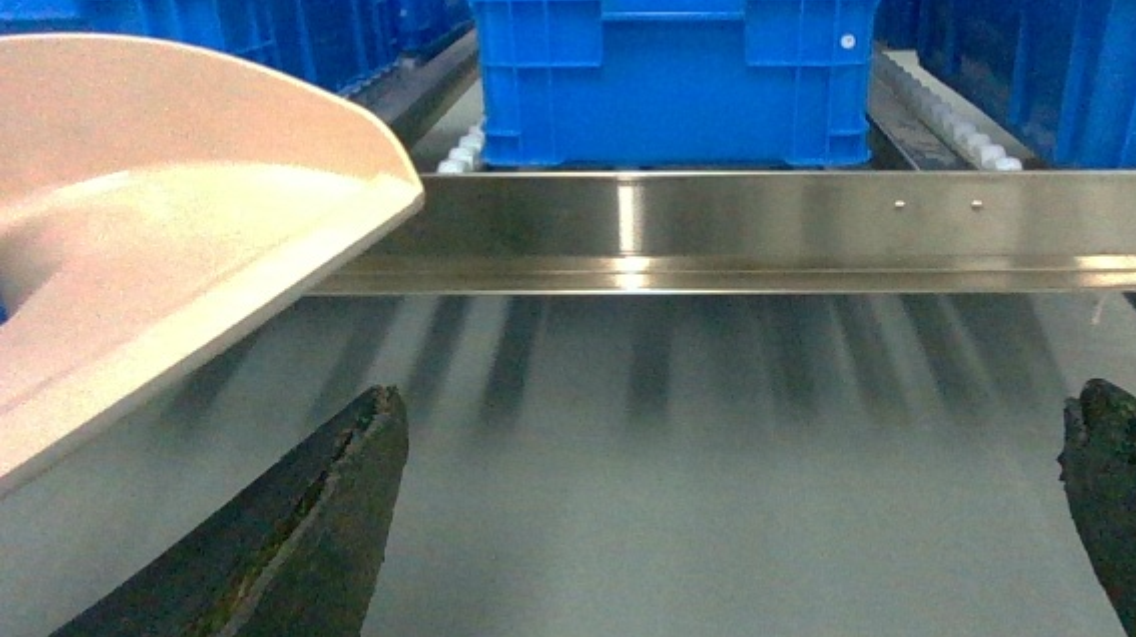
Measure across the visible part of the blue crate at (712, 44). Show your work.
True size ≈ 28.8 cm
Edges: (479, 44), (870, 44)
Size in the image = 870 - 479 = 391 px
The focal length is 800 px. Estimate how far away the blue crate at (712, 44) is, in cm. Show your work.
Depth = focal length × true size / size in the image = 800 × 28.8 / 391 = 58.9 cm
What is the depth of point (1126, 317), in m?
1.028
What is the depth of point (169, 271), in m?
0.283
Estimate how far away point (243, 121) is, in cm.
31.6
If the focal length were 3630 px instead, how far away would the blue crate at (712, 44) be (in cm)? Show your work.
Depth = focal length × true size / size in the image = 3630 × 28.8 / 391 = 267.4 cm
